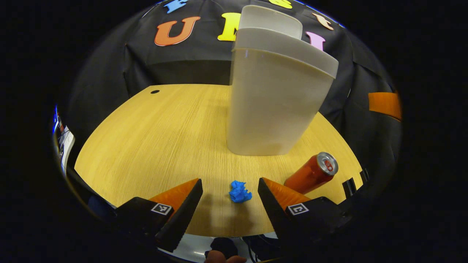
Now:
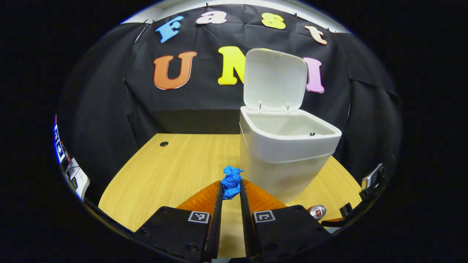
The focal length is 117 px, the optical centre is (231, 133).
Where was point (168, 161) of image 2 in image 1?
[154, 104]
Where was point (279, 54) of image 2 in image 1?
moved
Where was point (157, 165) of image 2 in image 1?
[142, 108]
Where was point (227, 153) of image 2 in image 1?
[218, 97]
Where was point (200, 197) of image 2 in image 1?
on the gripper
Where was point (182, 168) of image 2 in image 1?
[166, 108]
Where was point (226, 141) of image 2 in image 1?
[219, 91]
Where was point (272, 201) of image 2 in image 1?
on the gripper
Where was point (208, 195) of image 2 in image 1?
on the gripper
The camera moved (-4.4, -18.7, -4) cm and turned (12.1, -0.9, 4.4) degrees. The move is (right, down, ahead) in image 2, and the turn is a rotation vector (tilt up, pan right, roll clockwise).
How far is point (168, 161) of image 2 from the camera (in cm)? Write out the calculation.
Same point in image 1: (154, 104)
Lens distortion: too large to triangulate
Depth by eye ≈ 50.6 cm
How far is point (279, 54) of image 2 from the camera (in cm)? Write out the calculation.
Same point in image 1: it moved, so can't triangulate
Depth by eye ≈ 22.1 cm
